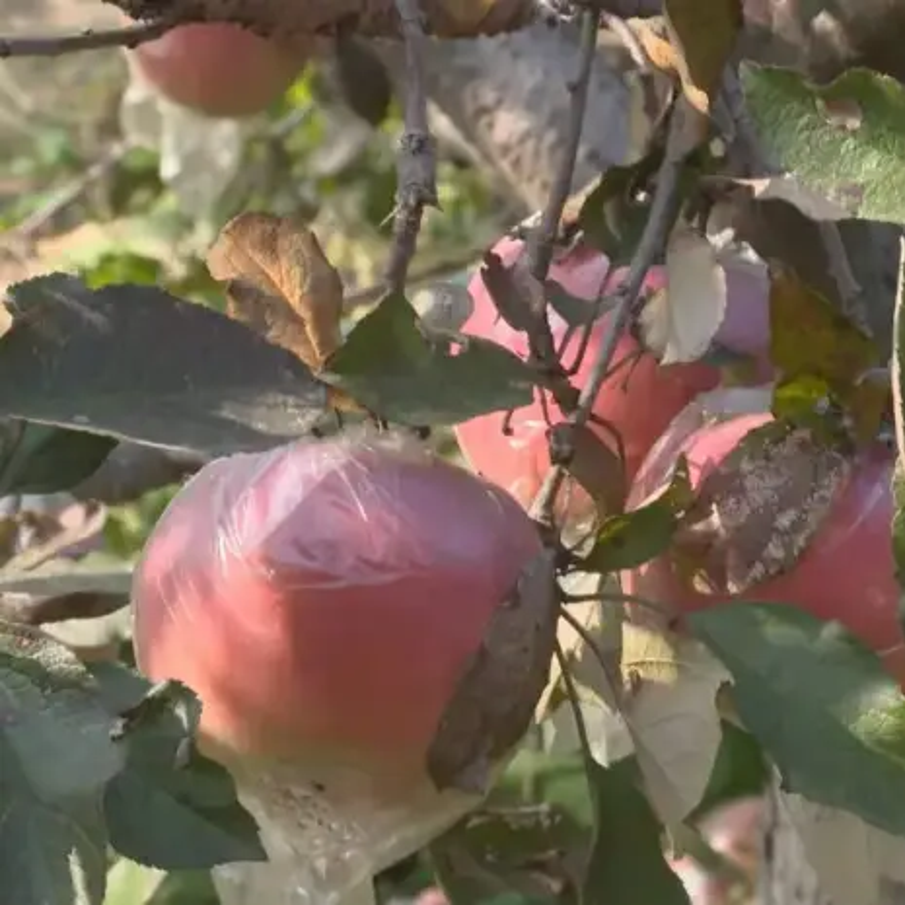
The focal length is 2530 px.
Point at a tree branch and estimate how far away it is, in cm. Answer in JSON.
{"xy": [623, 304], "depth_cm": 51.7}
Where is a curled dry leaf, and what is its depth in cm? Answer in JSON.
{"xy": [499, 684], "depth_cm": 47.2}
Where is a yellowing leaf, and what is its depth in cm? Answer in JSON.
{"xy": [672, 717], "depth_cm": 54.1}
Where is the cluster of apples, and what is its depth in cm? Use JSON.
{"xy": [436, 542], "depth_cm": 49.0}
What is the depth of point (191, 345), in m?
0.487
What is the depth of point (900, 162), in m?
0.484
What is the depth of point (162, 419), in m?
0.482
